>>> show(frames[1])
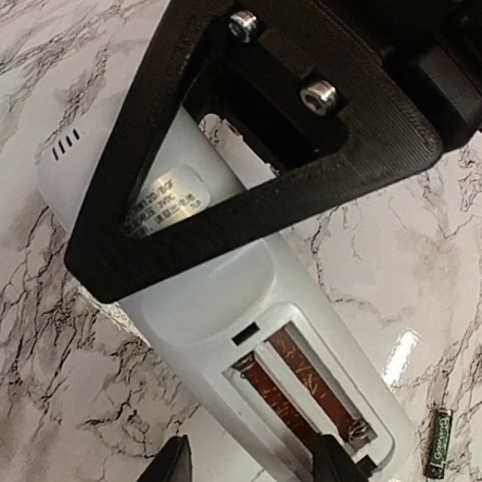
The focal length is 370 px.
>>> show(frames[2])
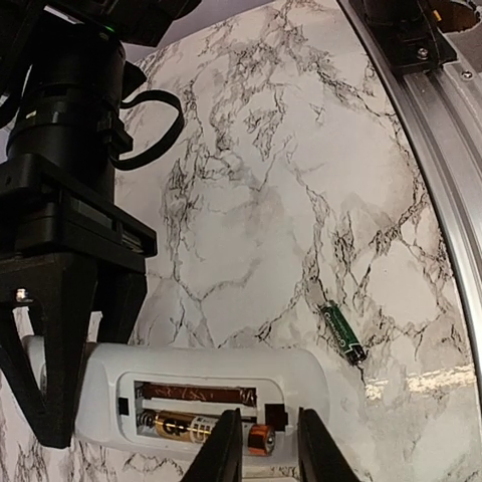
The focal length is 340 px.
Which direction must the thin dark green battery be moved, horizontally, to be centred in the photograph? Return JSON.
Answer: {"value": "left"}
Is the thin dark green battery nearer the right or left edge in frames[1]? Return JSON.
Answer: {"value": "right"}
